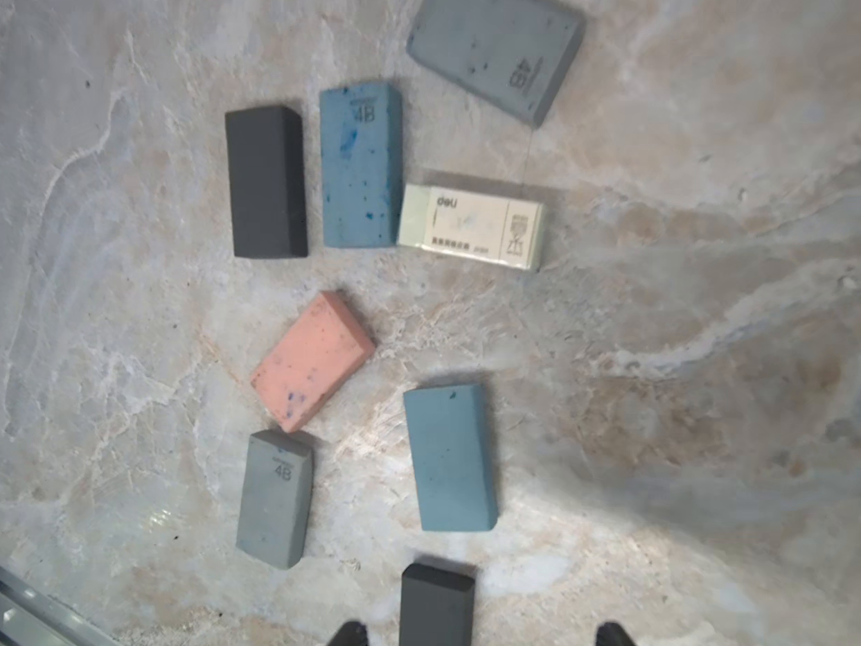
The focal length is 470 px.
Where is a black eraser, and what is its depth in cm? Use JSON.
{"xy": [436, 637], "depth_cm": 16.1}
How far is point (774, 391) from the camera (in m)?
0.127
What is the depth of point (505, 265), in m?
0.146
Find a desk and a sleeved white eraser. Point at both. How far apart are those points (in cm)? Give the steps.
Desk: pixel (785, 399), depth ~ 12.7 cm
Sleeved white eraser: pixel (472, 226), depth ~ 13.5 cm
Difference across the image ~ 9.8 cm
Depth difference = 13.5 - 12.7 = 0.8 cm
Distance = sqrt(difference across the image**2 + depth difference**2) = sqrt(9.8**2 + 0.8**2) = 9.8 cm
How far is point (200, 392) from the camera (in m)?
0.190
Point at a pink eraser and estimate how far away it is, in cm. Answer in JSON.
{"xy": [314, 360], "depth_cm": 16.0}
